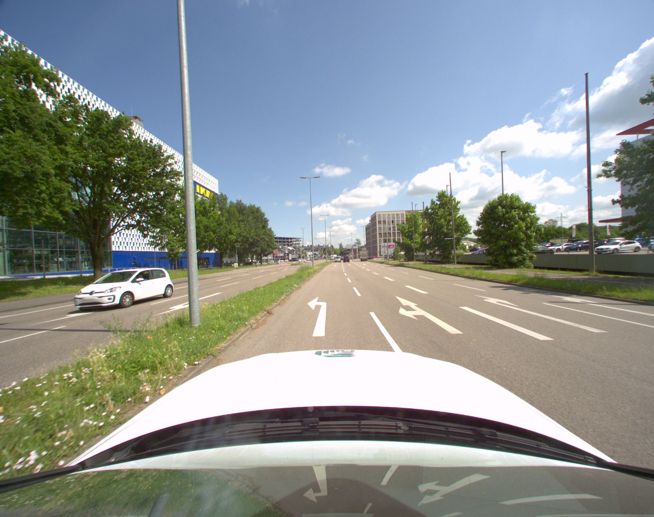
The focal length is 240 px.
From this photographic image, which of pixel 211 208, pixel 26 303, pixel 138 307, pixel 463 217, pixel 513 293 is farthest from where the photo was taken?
pixel 211 208

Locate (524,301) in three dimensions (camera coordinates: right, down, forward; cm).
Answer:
(661, 149, 839)

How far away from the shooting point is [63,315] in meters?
8.72

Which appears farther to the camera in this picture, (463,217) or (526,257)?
(463,217)

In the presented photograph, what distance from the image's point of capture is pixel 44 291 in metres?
16.8

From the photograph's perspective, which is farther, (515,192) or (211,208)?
(211,208)

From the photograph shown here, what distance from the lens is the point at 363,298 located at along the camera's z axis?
927 cm

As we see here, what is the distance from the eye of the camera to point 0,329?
22.9 ft

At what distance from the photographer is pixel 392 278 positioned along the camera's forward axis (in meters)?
18.4

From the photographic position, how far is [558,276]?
47.2 feet

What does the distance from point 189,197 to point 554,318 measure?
29.0 feet

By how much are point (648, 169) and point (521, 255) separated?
36.1 feet

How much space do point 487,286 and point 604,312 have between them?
19.7 feet

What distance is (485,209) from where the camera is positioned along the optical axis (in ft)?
77.7

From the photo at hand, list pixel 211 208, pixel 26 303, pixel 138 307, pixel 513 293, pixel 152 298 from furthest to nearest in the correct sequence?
pixel 211 208
pixel 26 303
pixel 152 298
pixel 513 293
pixel 138 307

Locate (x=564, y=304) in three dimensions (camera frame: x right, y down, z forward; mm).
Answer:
(7264, 1469, 7628)

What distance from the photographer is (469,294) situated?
9991mm

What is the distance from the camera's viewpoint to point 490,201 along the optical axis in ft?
74.3

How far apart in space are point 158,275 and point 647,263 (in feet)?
98.5

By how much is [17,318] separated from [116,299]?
344cm

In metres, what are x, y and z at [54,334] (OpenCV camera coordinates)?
(-6.48, 1.79, 5.73)

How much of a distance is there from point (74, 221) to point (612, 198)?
34600mm

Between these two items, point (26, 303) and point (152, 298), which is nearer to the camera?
point (152, 298)
